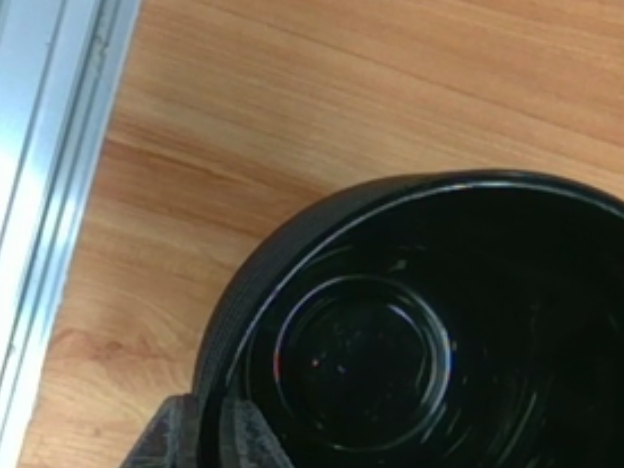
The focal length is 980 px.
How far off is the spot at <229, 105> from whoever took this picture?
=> The spot at <229, 105> lies at roughly 27.2 cm from the camera.
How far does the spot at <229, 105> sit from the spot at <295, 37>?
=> Measured in 3D, the distance from the spot at <295, 37> to the spot at <229, 105> is 2.6 cm.
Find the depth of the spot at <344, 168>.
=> The depth at the spot at <344, 168> is 27.7 cm.
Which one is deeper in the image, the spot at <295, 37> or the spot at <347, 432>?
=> Checking the spot at <347, 432> against the spot at <295, 37>, the farther from the camera turns out to be the spot at <295, 37>.
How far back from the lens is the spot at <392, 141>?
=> The spot at <392, 141> has a depth from the camera of 28.0 cm.
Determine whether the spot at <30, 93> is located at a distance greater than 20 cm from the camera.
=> Yes.
